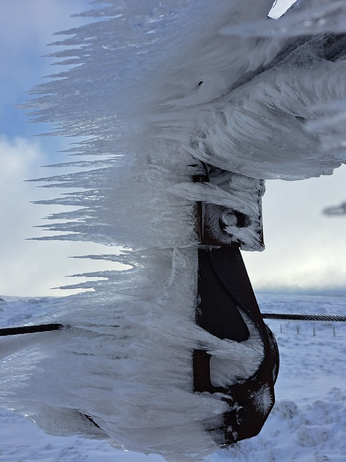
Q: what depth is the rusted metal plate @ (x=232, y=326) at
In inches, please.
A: 45.9 inches
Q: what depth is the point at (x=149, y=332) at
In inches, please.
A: 45.5 inches
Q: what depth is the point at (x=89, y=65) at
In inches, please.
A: 44.0 inches
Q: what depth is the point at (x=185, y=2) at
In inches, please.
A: 39.3 inches
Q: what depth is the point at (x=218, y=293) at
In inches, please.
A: 46.2 inches
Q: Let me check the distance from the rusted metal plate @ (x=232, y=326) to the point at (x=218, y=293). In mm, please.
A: 74 millimeters
